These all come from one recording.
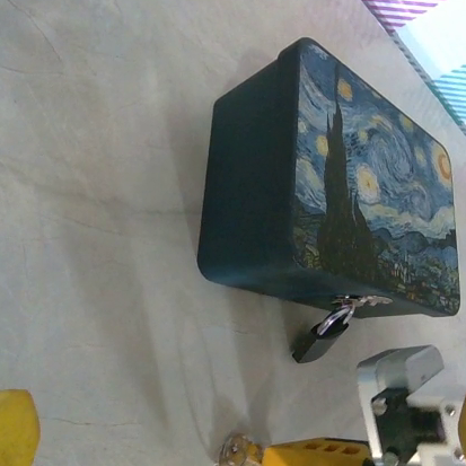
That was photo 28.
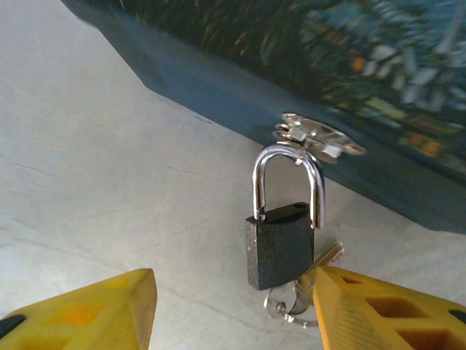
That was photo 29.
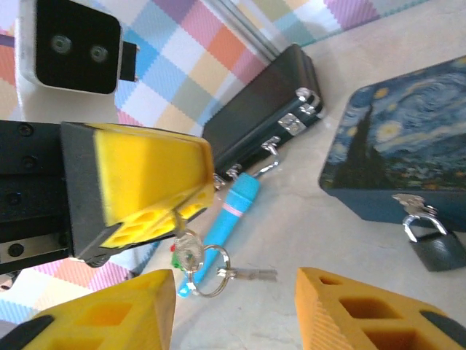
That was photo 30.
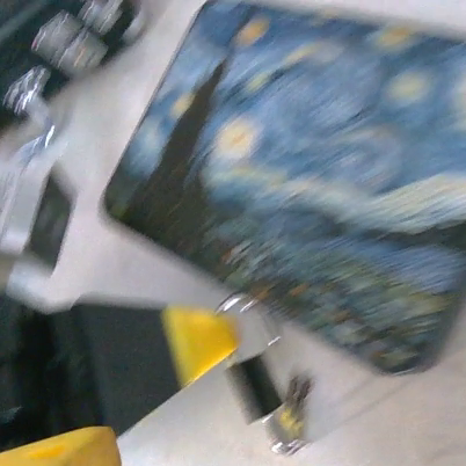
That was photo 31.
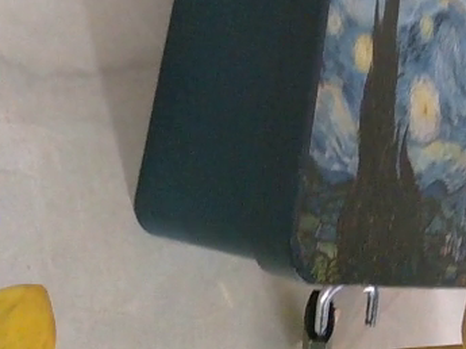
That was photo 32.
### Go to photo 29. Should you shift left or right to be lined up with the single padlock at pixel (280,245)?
right

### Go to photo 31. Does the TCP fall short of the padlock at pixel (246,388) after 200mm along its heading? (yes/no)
no

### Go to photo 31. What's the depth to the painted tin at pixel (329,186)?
180mm

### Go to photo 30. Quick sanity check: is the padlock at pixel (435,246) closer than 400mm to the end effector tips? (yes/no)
yes

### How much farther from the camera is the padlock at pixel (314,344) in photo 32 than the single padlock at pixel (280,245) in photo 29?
119mm

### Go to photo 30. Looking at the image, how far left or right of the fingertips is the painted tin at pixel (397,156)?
right by 135mm

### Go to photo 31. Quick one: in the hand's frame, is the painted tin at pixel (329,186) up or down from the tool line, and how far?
up by 26mm

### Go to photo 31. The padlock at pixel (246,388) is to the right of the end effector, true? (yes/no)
no

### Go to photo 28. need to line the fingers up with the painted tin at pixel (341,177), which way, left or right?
right

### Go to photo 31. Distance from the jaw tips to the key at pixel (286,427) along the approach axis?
114mm

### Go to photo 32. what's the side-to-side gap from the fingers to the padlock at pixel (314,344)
right by 26mm

